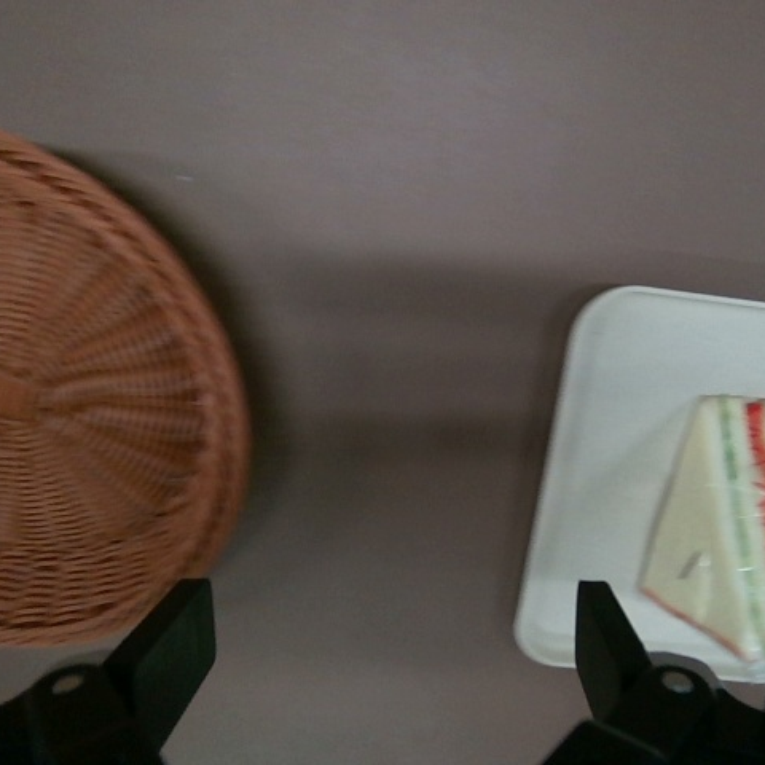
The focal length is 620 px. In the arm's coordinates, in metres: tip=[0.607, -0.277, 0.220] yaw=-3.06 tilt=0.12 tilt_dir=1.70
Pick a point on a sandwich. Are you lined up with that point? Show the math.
Sandwich: at (738, 536)
Where the gripper would land: (421, 373)
Gap right in the picture ≈ 0.172 m
Gap up in the picture ≈ -0.075 m
Picture right, in the arm's axes = (cos(yaw), sin(yaw)) = (cos(-3.06), sin(-3.06)) = (-0.997, -0.082)
Picture up, in the arm's axes = (-sin(yaw), cos(yaw)) = (0.082, -0.997)
Move = gap right × picture right + gap up × picture up = 0.172 × (-0.997, -0.082) + (-0.075) × (0.082, -0.997) = (-0.178, 0.061) m
Goal = tip + move = (0.607, -0.277) + (-0.178, 0.061) = (0.429, -0.216) m
Length of the move = √((-0.178)² + 0.061²) = 0.188 m
Lined up (within 0.02 m)? 0.188 ≥ 0.02, so no
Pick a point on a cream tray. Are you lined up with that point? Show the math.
Cream tray: at (617, 478)
Where the gripper would land: (421, 373)
Gap right in the picture ≈ 0.125 m
Gap up in the picture ≈ -0.071 m
Picture right, in the arm's axes = (cos(yaw), sin(yaw)) = (cos(-3.06), sin(-3.06)) = (-0.997, -0.082)
Picture up, in the arm's axes = (-sin(yaw), cos(yaw)) = (0.082, -0.997)
Move = gap right × picture right + gap up × picture up = 0.125 × (-0.997, -0.082) + (-0.071) × (0.082, -0.997) = (-0.130, 0.061) m
Goal = tip + move = (0.607, -0.277) + (-0.130, 0.061) = (0.477, -0.216) m
Length of the move = √((-0.130)² + 0.061²) = 0.144 m
Lined up (within 0.02 m)? 0.144 ≥ 0.02, so no
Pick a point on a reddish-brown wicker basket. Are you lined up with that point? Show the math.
Reddish-brown wicker basket: at (59, 384)
Where the gripper would land: (421, 373)
Gap right in the picture ≈ -0.210 m
Gap up in the picture ≈ 0.000 m
Picture right, in the arm's axes = (cos(yaw), sin(yaw)) = (cos(-3.06), sin(-3.06)) = (-0.997, -0.082)
Picture up, in the arm's axes = (-sin(yaw), cos(yaw)) = (0.082, -0.997)
Move = gap right × picture right + gap up × picture up = -0.210 × (-0.997, -0.082) + 0.000 × (0.082, -0.997) = (0.209, 0.017) m
Goal = tip + move = (0.607, -0.277) + (0.209, 0.017) = (0.816, -0.260) m
Length of the move = √(0.209² + 0.017²) = 0.210 m
Lined up (within 0.02 m)? 0.210 ≥ 0.02, so no
